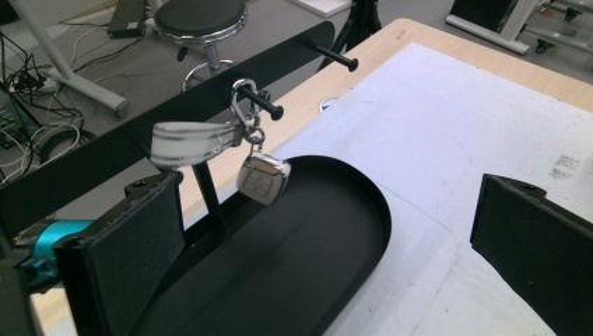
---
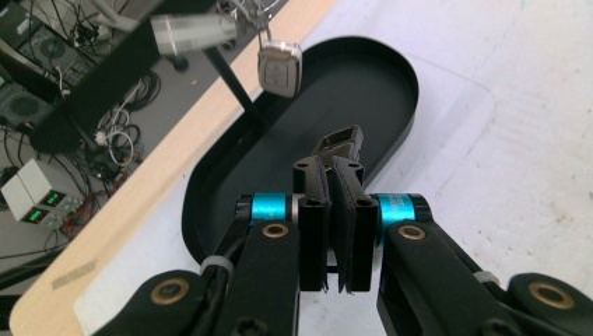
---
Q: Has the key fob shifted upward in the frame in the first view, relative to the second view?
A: No
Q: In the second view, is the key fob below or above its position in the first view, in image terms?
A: Above
